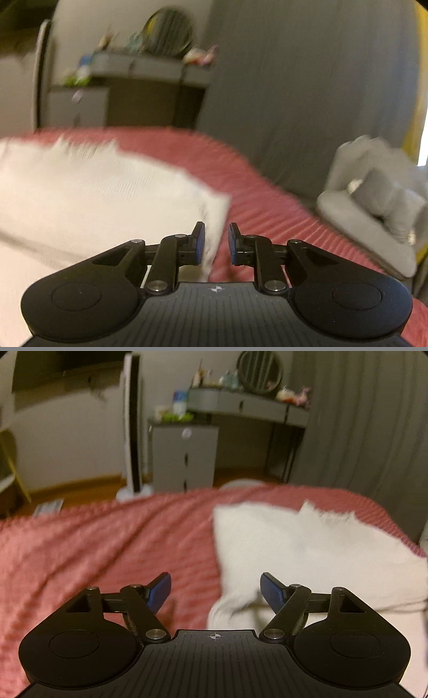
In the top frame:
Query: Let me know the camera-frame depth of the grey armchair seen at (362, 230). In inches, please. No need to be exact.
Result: Around 17 inches.
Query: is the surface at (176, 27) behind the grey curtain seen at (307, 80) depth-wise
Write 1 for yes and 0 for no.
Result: 1
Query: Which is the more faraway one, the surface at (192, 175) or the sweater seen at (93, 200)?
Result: I think the surface at (192, 175).
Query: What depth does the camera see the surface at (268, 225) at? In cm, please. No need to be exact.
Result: 24 centimetres, roughly.
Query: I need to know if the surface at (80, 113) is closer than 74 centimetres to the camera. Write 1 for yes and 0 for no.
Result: 0
